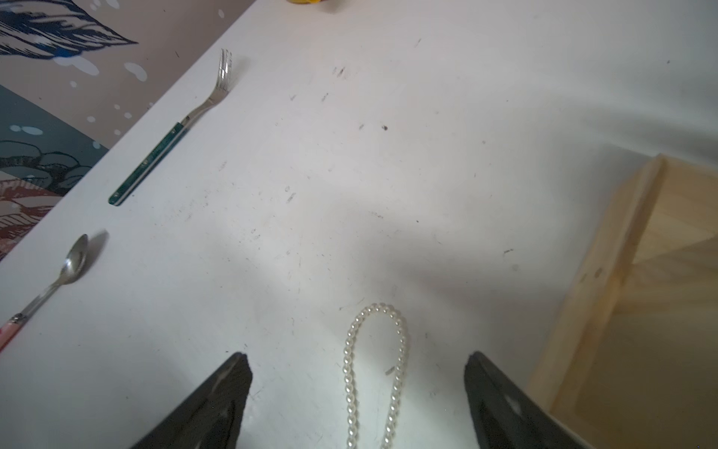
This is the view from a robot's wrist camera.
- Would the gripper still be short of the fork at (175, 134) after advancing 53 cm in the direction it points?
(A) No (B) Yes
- (A) No
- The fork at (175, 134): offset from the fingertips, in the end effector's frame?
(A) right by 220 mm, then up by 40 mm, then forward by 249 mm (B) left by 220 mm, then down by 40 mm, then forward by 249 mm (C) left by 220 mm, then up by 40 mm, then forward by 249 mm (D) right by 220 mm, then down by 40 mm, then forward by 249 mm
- (C) left by 220 mm, then up by 40 mm, then forward by 249 mm
